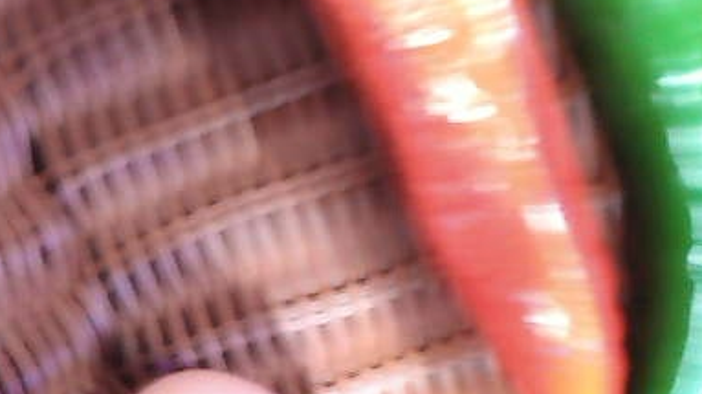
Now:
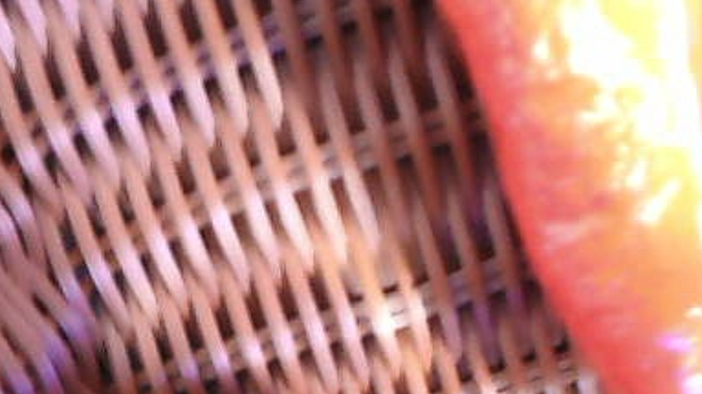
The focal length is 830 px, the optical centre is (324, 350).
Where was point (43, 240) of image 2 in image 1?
[78, 252]
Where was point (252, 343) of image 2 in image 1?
[234, 330]
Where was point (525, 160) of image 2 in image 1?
[426, 175]
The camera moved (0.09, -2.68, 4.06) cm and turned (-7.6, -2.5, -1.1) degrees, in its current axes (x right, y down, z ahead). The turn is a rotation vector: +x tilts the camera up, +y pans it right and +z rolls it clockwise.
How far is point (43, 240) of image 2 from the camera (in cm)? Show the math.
Same point in image 1: (78, 252)
Lens distortion: small
Without the rotation = (78, 252) rotated by (7.6, 2.5, 1.1) degrees = (114, 135)
Shift in y = 135 - 240 = -105 px
Pixels from centre = 135 - 350 = -215 px
Depth = (focal length * move down - pixels from centre * move ahead) / shift = (830 * (-2.68) - (-215) * 4.06) / (-105) = (-2224.4 - (-872.9)) / (-105) = -1351.5 / (-105) = 12.9 cm
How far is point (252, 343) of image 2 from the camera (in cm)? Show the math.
Same point in image 1: (234, 330)
Lens distortion: small
Without the rotation = (234, 330) rotated by (7.6, 2.5, 1.1) degrees = (271, 218)
Shift in y = 218 - 343 = -125 px
Pixels from centre = 218 - 350 = -132 px
Depth = (focal length * move down - pixels from centre * move ahead) / shift = (830 * (-2.68) - (-132) * 4.06) / (-125) = (-2224.4 - (-535.92)) / (-125) = -1688.48 / (-125) = 13.5 cm
